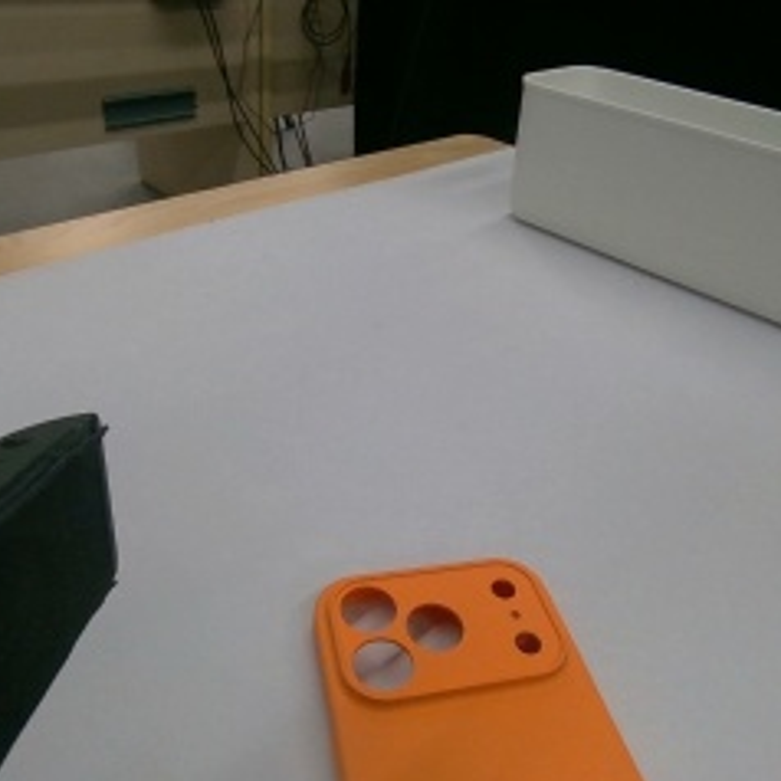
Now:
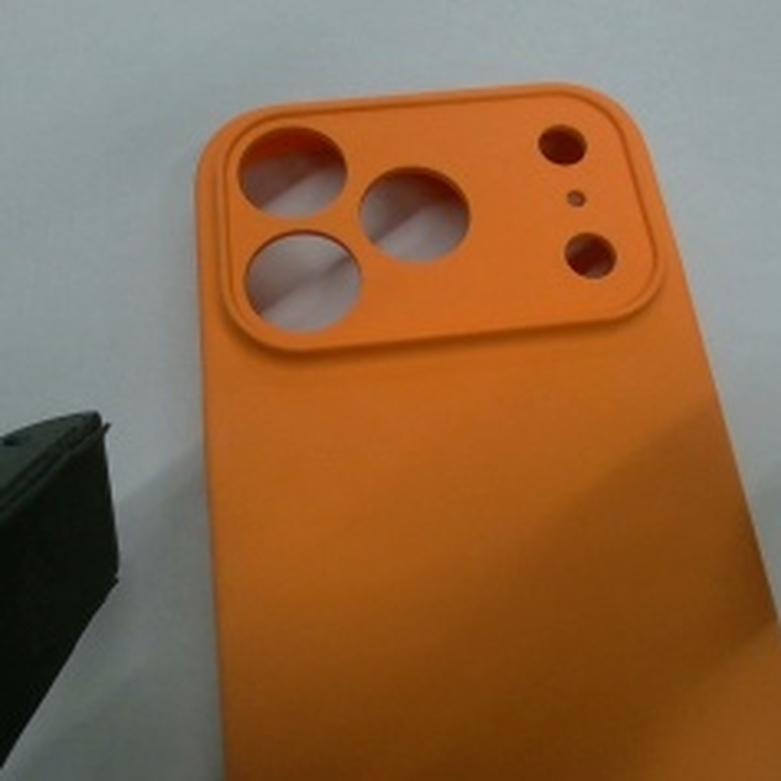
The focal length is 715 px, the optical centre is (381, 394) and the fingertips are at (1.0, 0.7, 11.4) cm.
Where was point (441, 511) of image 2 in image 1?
out of view
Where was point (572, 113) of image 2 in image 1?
[505, 572]
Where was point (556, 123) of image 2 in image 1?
[498, 577]
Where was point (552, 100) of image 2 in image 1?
[494, 566]
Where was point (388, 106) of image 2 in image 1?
[413, 573]
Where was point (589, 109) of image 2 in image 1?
[513, 570]
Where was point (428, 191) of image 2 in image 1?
[438, 616]
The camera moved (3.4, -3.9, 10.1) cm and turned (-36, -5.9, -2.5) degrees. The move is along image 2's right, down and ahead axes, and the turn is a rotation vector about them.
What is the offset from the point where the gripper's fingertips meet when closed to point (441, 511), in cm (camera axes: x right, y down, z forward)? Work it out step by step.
Same point in image 1: out of view, so can't triangulate
Estimated depth: about 10.0 cm
Right of the camera = (x - centre x) * depth / focal length = (441 - 381) * 10.0 / 715 = 0.8 cm
Down from the camera = (y - centre y) * depth / focal length = (511 - 394) * 10.0 / 715 = 1.6 cm
From the fingertips = (right, down, depth) - fingertips = (0.8, 1.6, 10.0) - (1.0, 0.7, 11.4) = (-0.2, 0.9, -1.4) cm
Between the fingers? yes
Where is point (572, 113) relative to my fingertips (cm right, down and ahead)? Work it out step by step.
Same point in image 1: (505, 572)
Lens distortion: small
With the camera's turn undone = (505, 572) rotated by (36, 5.9, 2.5) degrees = (594, 111)
Disparity in x = 594 - 572 = 22 px
Pixels from centre = 594 - 381 = 213 px
Depth = (focal length * move right - pixels from centre * move ahead) / disparity = (715 * 3.4 - 213 * 10.1) / 22 = (2431 - 2151.3) / 22 = 279.7 / 22 = 12.7 cm
Right of the camera = (x - centre x) * depth / focal length = (572 - 381) * 12.7 / 715 = 3.4 cm
Down from the camera = (y - centre y) * depth / focal length = (113 - 394) * 12.7 / 715 = -5.0 cm
From the fingertips = (right, down, depth) - fingertips = (3.4, -5.0, 12.7) - (1.0, 0.7, 11.4) = (2.4, -5.7, 1.3) cm
Between the fingers? no
